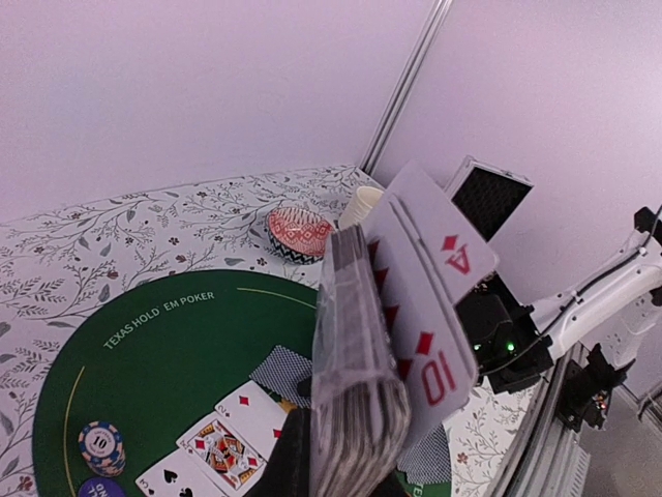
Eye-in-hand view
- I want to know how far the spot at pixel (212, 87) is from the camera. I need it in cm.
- 53.3 cm.
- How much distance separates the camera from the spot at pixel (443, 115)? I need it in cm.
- 83.5 cm.
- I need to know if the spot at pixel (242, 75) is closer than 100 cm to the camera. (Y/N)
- Y.
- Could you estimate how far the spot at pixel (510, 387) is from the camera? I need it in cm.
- 32.6 cm.
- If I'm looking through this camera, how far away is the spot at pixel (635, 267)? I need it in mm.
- 279 mm.
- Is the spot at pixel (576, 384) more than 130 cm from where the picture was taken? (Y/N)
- N.
